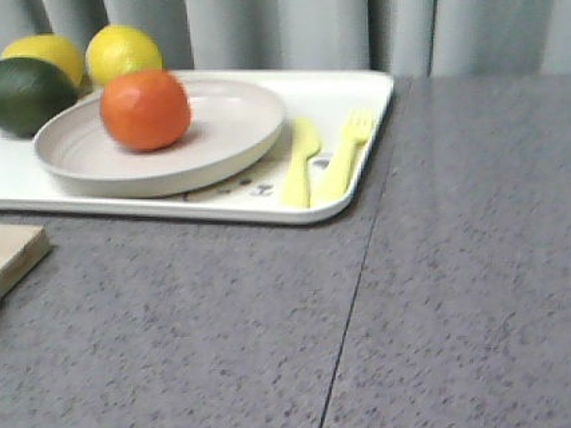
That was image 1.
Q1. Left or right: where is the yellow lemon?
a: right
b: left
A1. b

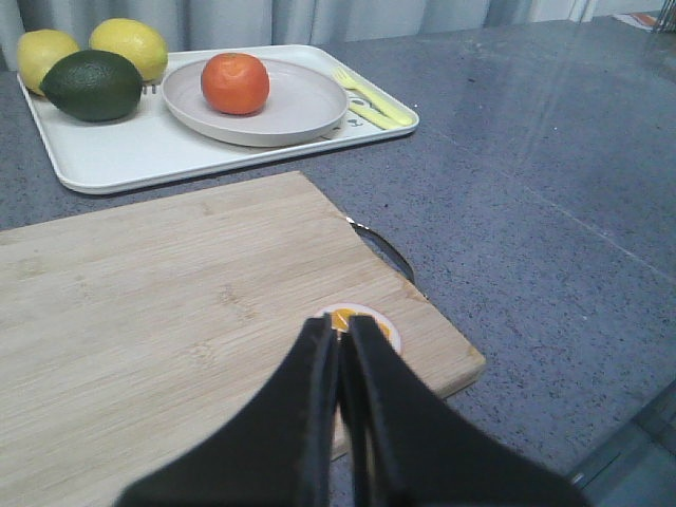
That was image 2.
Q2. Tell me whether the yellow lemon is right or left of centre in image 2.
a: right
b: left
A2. b

